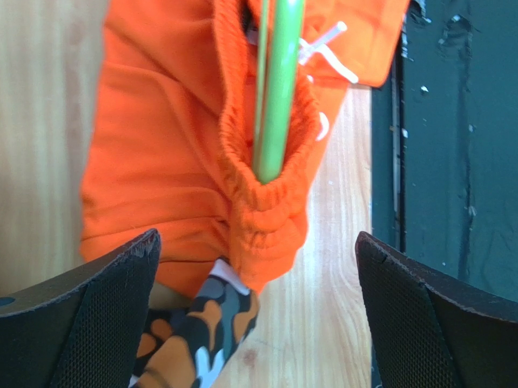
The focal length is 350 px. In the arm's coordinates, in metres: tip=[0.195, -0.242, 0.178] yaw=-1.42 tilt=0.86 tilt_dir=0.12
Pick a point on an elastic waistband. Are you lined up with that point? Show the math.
Elastic waistband: pixel (266, 202)
Where the gripper would land if it went straight down: (256, 233)
Error right in the picture ≈ 0.005 m
Error up in the picture ≈ 0.017 m
Picture right, in the arm's axes = (cos(yaw), sin(yaw)) = (cos(-1.42), sin(-1.42)) = (0.150, -0.989)
Picture up, in the arm's axes = (-sin(yaw), cos(yaw)) = (0.989, 0.150)
Move = error right · picture right + error up · picture up = 0.005 · (0.150, -0.989) + 0.017 · (0.989, 0.150) = (0.018, -0.002) m
Goal = tip + move = (0.195, -0.242) + (0.018, -0.002) = (0.213, -0.244) m
Length of the move = √(0.018² + (-0.002)²) = 0.018 m
Lined up (within 0.02 m)? 0.018 < 0.02, so yes
